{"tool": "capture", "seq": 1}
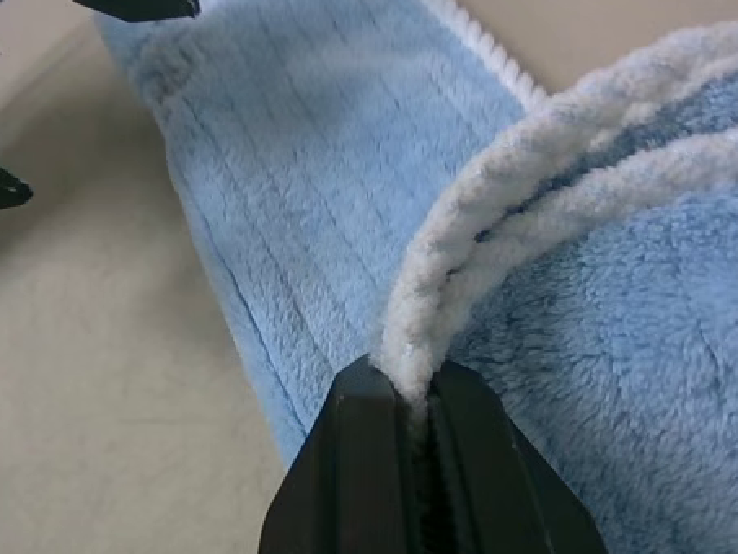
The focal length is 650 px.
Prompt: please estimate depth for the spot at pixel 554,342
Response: Approximately 9.8 cm.

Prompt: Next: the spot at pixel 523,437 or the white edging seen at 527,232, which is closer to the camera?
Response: It's the spot at pixel 523,437.

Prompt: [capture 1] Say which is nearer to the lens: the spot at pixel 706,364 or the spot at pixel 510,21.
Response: the spot at pixel 706,364

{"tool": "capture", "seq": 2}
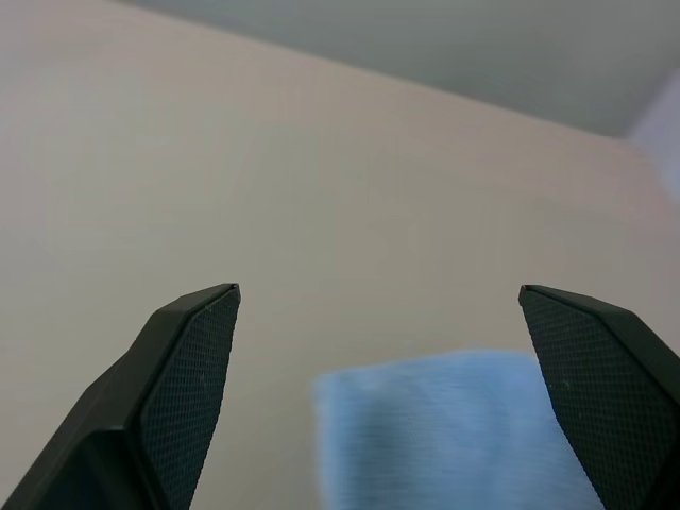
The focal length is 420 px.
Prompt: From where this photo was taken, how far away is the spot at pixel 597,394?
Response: Roughly 7.4 cm.

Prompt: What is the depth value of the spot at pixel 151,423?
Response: Approximately 5.9 cm.

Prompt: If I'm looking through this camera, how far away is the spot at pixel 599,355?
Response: 7.3 cm.

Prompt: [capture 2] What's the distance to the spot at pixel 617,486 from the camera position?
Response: Around 6.9 cm.

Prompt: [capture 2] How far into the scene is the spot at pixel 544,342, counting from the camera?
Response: I'd estimate 9.3 cm.

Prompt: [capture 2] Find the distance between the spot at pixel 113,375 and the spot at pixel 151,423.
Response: The distance is about 1.0 cm.

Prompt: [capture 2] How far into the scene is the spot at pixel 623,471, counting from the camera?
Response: 6.7 cm, roughly.

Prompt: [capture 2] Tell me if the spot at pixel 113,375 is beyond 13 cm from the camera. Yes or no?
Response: No

